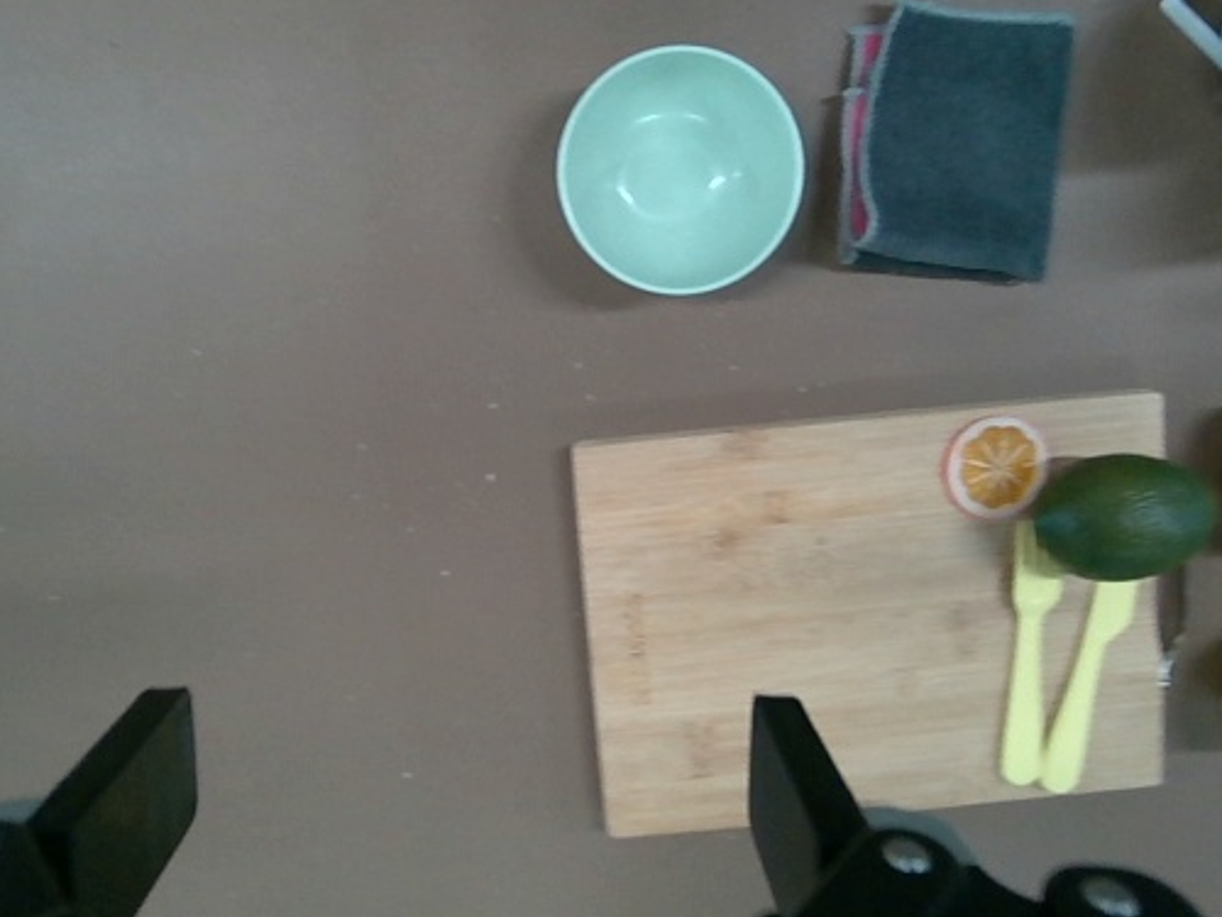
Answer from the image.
[request] Compared with the wooden cutting board at column 800, row 558, is the orange slice further right or left in the photo?
[reply] right
[request] From this view, does the orange slice appear wider than 100 millimetres? Write 1 for yes and 0 for no.
[reply] 0
